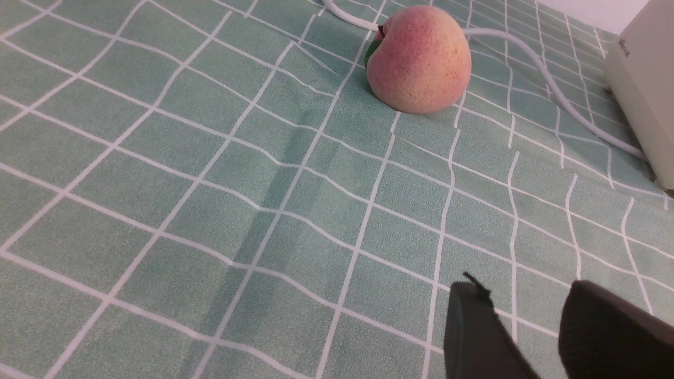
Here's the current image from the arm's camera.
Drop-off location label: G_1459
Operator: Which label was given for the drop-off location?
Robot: G_1459
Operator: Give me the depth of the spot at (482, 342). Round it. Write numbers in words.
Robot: eight centimetres
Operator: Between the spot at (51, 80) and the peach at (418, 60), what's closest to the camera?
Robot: the spot at (51, 80)
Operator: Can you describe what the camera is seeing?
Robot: A round, reddish fruit that looks like a peach sits on a green cloth with a grid of white lines. A white cable runs behind it towards a pale object at the right edge. Dark gripper fingers show at the bottom right.
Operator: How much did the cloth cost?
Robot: I can't tell the cloth's price from a photo.
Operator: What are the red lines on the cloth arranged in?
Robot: The lines on the cloth are white, not red, and they form a grid.
